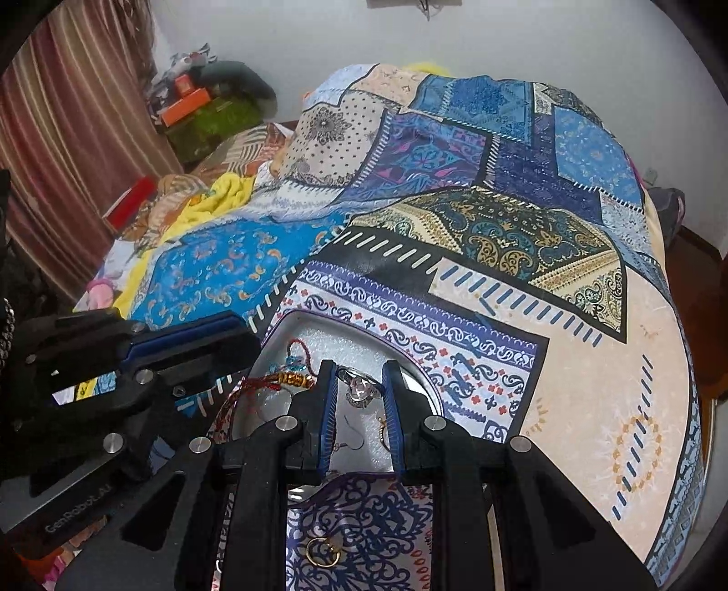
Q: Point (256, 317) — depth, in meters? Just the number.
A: 0.186
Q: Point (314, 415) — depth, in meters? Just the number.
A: 0.083
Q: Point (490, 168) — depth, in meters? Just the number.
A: 0.374
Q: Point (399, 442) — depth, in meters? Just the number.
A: 0.072
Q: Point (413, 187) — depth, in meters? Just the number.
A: 0.304
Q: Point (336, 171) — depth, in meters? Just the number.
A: 0.438
